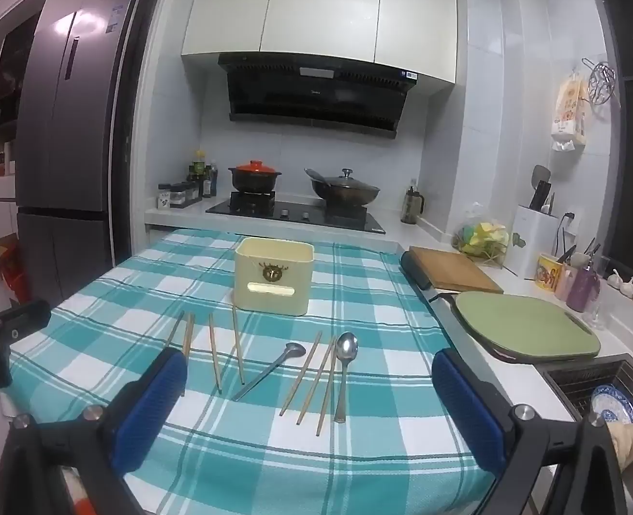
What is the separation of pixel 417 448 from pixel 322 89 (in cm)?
142.8

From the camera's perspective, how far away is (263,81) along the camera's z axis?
1240mm

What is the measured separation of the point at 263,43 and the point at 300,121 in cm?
50.0

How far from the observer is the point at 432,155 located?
136.4 centimetres

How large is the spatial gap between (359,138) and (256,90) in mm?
607

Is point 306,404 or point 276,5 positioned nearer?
point 306,404

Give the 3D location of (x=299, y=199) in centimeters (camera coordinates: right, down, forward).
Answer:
(-9.5, -32.1, 161.8)

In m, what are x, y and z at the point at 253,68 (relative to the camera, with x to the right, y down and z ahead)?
(-0.286, -0.873, 1.151)

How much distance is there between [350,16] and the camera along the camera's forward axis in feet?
3.219

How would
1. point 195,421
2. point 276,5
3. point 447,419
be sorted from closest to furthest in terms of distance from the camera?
point 195,421 < point 447,419 < point 276,5

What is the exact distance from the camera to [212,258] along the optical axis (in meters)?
0.853

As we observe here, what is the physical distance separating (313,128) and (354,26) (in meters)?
0.619

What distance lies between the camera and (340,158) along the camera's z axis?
1558 mm

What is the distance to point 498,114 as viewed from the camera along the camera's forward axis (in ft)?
3.255

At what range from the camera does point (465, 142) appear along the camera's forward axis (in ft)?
3.432

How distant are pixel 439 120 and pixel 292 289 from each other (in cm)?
119.9

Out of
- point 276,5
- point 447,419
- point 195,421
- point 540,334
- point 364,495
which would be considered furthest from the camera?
point 276,5

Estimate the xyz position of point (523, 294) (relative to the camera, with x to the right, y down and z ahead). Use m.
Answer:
(0.641, 0.110, 0.751)

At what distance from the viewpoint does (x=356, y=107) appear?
4.360 ft

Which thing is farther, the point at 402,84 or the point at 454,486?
the point at 402,84

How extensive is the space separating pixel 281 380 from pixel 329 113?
4.324 ft

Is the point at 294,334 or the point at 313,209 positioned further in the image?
the point at 313,209

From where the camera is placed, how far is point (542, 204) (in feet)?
2.709
